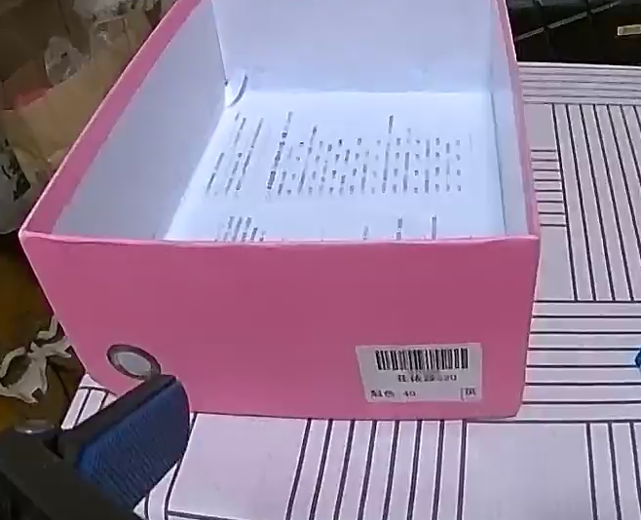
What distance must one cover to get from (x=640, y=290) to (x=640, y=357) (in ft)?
0.17

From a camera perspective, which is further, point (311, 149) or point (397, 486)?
point (311, 149)

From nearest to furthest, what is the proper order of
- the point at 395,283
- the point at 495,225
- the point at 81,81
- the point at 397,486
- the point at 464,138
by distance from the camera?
the point at 395,283 → the point at 397,486 → the point at 495,225 → the point at 464,138 → the point at 81,81

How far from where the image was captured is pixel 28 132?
106.8cm

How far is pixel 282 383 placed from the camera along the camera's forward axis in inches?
11.78

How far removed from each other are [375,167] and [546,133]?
0.392ft

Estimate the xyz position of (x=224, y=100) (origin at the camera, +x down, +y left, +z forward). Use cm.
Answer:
(-11.4, 7.1, 51.5)

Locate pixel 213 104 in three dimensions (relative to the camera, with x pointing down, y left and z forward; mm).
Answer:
(-107, 76, 497)

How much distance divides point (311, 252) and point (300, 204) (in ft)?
0.60

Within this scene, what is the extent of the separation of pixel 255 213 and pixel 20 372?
0.93 meters

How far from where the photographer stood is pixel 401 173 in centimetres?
43.6

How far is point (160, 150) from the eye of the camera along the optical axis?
406 mm

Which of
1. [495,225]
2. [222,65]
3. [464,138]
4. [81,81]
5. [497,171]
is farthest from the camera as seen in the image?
[81,81]

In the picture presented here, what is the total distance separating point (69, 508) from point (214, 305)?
0.639 ft

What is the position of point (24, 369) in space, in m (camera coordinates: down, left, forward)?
(0.194, 0.518, 1.187)

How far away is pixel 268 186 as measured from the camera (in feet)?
1.45

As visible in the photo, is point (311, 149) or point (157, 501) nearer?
point (157, 501)

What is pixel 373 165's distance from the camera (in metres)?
0.45

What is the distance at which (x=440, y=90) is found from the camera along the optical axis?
0.50 m

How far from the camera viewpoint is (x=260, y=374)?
0.973ft

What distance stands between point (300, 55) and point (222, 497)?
1.043 feet

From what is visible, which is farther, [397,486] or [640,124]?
[640,124]

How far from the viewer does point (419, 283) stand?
0.808ft
